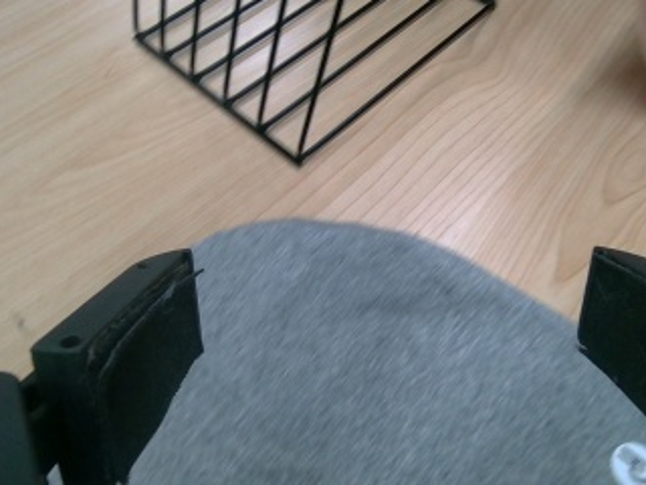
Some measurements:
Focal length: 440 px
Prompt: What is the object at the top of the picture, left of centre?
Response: It is a black wire basket or rack, only partly in view.

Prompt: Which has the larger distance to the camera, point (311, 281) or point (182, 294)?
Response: Point (311, 281).

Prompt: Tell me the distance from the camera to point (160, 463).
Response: 6.7 inches.

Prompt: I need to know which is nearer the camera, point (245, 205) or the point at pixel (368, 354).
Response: The point at pixel (368, 354).

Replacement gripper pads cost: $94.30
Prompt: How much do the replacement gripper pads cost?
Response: The replacement gripper pads cost $94.30.

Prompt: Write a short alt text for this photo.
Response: A robot gripper is held over grey fabric on a wooden surface.

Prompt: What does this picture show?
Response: It shows a close view from a gripper of a piece of grey fabric lying on a light wood-grain surface, with part of a black wire object behind it.

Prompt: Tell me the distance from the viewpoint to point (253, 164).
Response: 9.5 inches.

